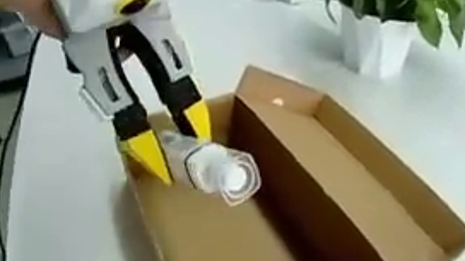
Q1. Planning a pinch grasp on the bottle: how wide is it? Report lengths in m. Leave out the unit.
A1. 0.031

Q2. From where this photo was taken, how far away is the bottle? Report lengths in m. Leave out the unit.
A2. 0.223

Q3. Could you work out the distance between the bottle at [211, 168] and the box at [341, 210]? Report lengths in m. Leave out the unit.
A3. 0.144

